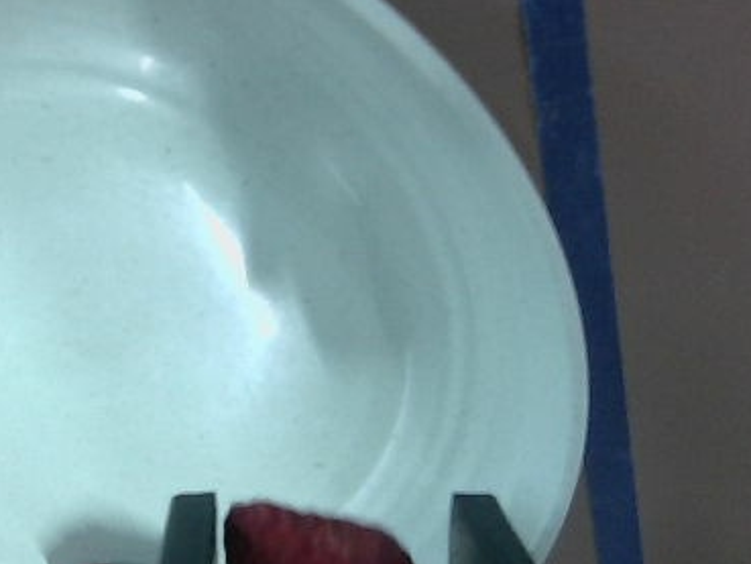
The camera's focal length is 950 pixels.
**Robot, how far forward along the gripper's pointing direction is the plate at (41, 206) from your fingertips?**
Around 1.0 inches to go.

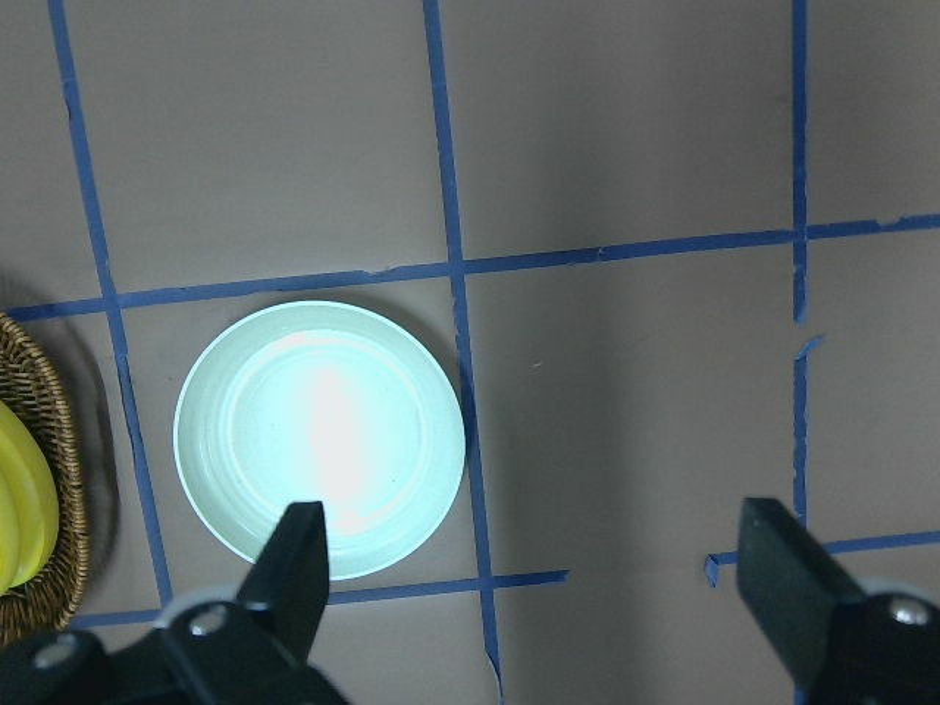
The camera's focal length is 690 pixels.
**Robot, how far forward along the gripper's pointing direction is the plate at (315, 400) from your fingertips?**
Around 12.2 inches to go.

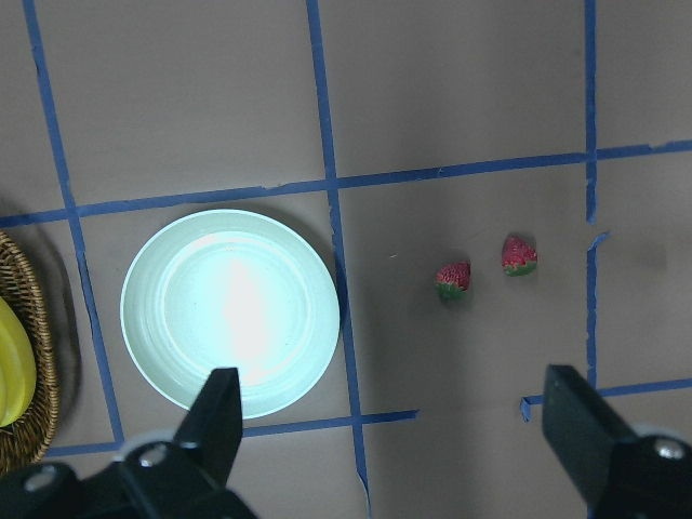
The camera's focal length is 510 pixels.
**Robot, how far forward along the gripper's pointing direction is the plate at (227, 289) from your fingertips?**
Around 11.9 inches to go.

